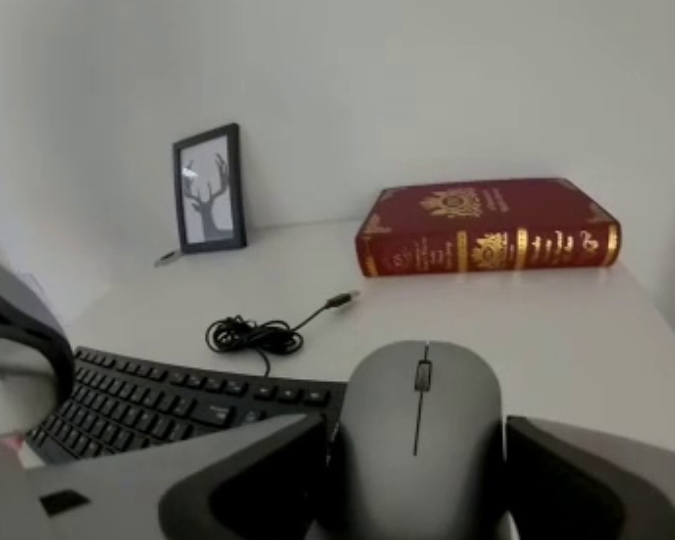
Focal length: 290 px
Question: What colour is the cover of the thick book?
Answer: Dark red with gold decoration

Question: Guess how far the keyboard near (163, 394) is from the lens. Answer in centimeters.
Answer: 22.1 cm

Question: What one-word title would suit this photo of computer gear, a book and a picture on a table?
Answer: Desk

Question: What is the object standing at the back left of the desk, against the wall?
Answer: It is a dark-framed picture of a deer with antlers.

